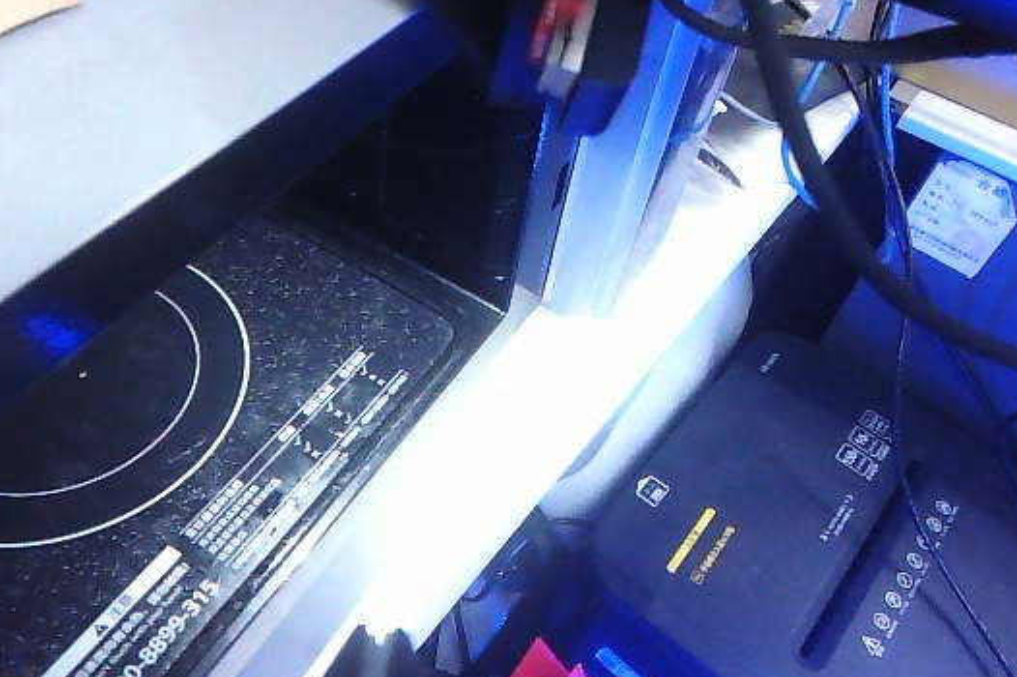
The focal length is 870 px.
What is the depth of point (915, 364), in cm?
77.2
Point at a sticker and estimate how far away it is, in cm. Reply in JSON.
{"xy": [961, 215], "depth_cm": 68.6}
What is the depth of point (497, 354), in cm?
44.7
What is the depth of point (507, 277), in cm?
42.0
